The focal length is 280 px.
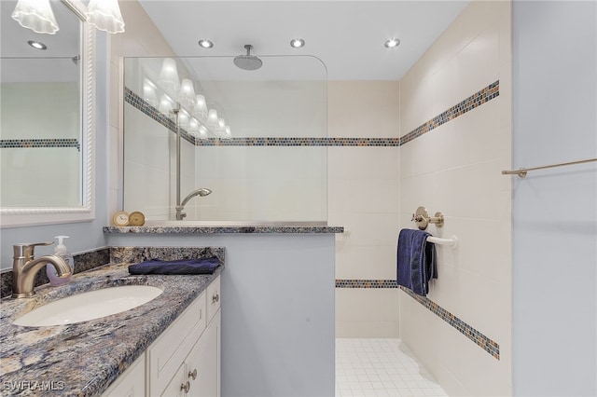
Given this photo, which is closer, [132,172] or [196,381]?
[196,381]

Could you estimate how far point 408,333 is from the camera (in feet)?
7.95

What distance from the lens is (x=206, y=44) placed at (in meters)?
2.02

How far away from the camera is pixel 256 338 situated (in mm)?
1436

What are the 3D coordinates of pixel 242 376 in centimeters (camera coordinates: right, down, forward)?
(-28, 89, 143)

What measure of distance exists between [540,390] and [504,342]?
0.21m

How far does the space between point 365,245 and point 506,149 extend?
146cm

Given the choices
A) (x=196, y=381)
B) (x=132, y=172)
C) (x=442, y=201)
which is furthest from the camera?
(x=442, y=201)

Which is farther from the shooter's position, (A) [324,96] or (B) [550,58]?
(A) [324,96]

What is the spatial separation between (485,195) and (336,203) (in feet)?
4.25

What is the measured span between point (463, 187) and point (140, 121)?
193cm

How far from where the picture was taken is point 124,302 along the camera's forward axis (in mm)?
1052

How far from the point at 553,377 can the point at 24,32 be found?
92.5 inches

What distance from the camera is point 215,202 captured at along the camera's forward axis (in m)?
1.71

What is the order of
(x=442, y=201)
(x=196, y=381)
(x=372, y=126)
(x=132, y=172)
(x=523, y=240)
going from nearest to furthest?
(x=196, y=381) < (x=523, y=240) < (x=132, y=172) < (x=442, y=201) < (x=372, y=126)

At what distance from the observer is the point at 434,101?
6.64 ft

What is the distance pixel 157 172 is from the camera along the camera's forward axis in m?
1.75

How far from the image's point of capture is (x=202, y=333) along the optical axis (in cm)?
114

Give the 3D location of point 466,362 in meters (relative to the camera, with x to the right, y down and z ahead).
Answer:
(0.97, 0.95, 1.64)

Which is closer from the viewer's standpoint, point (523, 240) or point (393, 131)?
point (523, 240)

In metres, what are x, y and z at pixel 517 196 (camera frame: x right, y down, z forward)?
(1.00, -0.01, 1.30)

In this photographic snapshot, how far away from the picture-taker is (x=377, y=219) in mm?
2605

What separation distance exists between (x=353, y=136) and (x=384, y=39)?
0.84 meters
